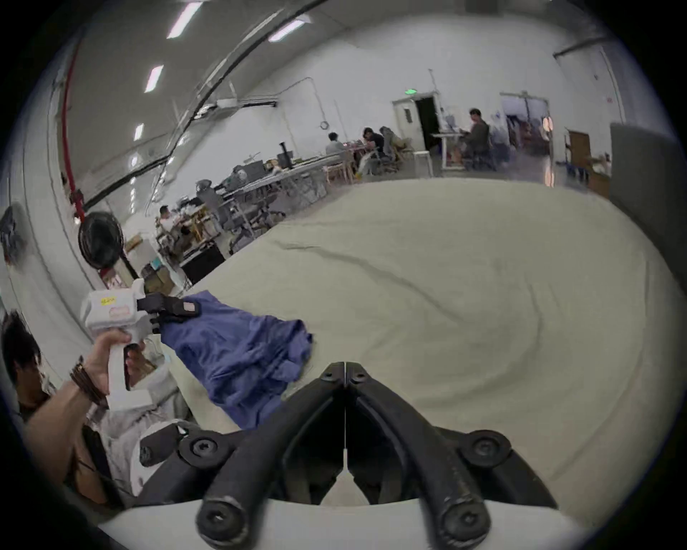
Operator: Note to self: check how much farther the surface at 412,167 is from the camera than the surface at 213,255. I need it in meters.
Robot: 2.81 meters
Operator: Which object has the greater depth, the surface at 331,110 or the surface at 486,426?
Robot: the surface at 331,110
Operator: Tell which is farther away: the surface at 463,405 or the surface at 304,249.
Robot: the surface at 304,249
